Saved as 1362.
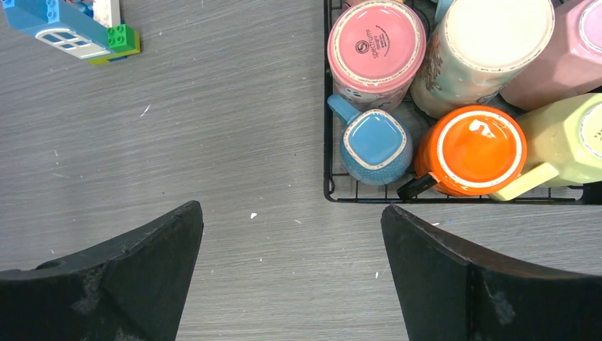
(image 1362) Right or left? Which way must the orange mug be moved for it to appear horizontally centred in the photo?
left
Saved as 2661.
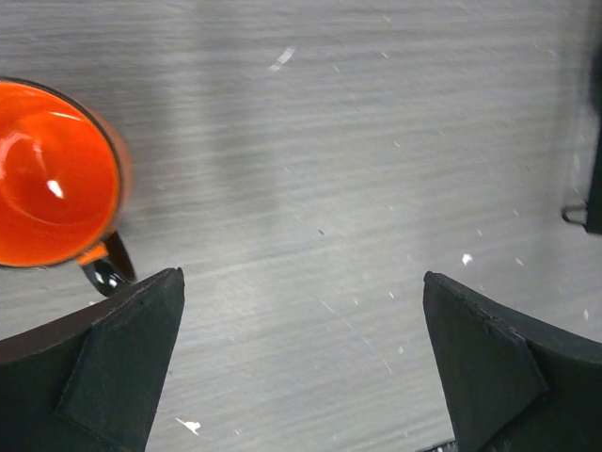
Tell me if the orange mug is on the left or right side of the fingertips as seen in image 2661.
left
